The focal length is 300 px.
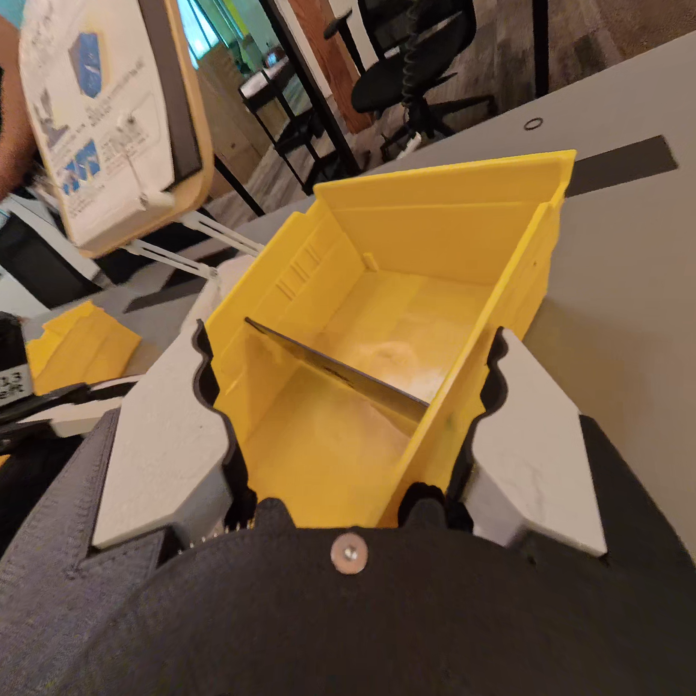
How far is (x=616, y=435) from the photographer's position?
16.6 centimetres

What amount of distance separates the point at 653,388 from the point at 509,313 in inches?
3.86

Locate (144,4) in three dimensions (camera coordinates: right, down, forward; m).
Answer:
(-0.167, -0.284, 0.247)

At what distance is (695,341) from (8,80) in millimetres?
1241

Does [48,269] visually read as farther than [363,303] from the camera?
Yes

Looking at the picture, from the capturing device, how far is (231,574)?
0.047 meters

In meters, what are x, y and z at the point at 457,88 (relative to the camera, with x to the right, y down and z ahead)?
(0.725, -1.715, 1.973)

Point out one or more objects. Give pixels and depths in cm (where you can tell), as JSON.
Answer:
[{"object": "black tape strip", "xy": [621, 164], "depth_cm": 25.1}, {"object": "black divider", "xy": [340, 371]}, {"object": "grey table", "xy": [613, 297], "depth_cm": 20.3}, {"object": "yellow bin", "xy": [437, 227], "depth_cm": 23.1}, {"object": "small black ring", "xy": [532, 123]}, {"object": "sign board", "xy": [98, 113], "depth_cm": 32.2}]

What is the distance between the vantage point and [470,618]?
4.3cm

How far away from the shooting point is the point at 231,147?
10.130 feet

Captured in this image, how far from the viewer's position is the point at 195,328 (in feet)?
0.384

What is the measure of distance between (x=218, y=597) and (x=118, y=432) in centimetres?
5.1

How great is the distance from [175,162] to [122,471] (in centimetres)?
30.3

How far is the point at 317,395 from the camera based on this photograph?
10.98 inches

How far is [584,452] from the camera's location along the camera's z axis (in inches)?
2.81

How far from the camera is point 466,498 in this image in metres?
0.074

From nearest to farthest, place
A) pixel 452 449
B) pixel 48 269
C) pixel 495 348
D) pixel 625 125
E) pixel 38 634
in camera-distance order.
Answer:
1. pixel 38 634
2. pixel 495 348
3. pixel 452 449
4. pixel 625 125
5. pixel 48 269

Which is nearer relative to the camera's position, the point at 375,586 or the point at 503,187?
the point at 375,586
